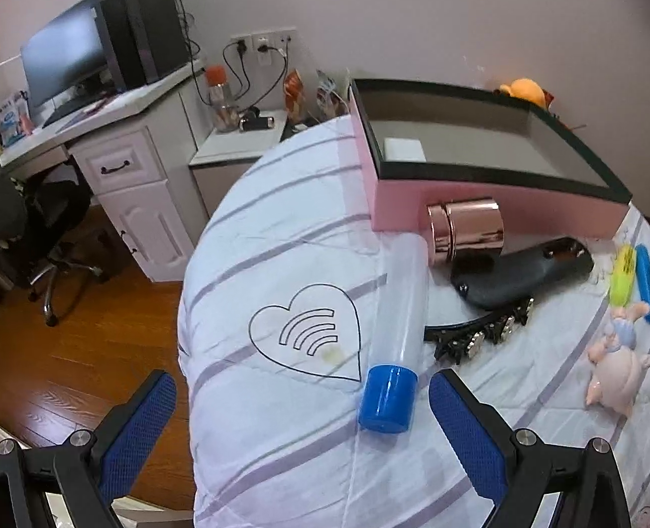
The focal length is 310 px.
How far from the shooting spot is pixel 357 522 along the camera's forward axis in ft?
0.34

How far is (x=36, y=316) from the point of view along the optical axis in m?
1.02

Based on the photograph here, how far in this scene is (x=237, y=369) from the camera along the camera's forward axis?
161 mm

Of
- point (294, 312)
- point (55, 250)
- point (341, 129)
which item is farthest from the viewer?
point (55, 250)

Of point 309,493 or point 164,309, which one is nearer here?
point 309,493

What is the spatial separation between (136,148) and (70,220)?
25.29 inches

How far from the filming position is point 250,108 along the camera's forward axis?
1.09m

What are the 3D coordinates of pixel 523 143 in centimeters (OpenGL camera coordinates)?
(28.4, 17.4, -35.0)

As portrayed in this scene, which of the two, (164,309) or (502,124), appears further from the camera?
(164,309)

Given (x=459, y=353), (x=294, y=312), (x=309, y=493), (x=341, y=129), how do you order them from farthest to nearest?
(x=341, y=129) → (x=294, y=312) → (x=459, y=353) → (x=309, y=493)

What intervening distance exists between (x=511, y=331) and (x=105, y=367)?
120.6 cm

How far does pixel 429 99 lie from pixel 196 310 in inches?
14.97

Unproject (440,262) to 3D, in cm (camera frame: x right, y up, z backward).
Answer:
(7.8, 0.2, -19.9)

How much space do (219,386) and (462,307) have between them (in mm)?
156

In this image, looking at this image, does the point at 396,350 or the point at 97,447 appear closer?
the point at 97,447

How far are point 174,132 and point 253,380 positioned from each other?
2.989 feet

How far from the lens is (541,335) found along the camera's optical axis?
167mm

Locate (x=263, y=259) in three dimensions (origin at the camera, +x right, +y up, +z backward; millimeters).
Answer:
(-43, 3, -214)

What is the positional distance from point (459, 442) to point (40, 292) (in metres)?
1.87

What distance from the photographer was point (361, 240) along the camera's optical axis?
0.23 m

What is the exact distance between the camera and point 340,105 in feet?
3.25

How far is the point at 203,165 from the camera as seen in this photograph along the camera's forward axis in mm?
920

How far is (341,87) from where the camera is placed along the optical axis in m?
0.99
